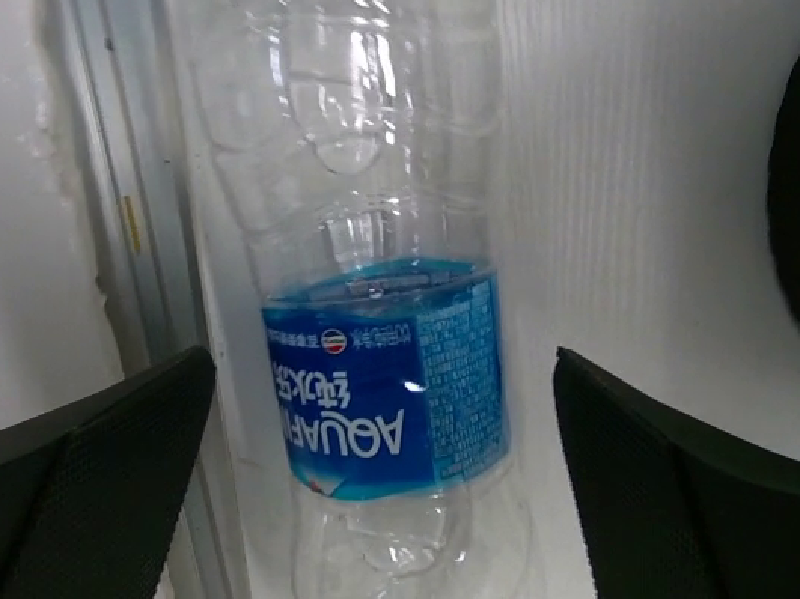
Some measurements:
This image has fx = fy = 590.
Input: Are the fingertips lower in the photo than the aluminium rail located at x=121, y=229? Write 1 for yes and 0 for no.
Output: 1.
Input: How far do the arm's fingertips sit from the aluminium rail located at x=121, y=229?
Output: About 82 millimetres straight-line.
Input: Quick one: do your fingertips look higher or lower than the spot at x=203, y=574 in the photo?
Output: The fingertips are higher in the photo.
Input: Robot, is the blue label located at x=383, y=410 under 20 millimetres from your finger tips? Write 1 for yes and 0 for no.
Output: 0
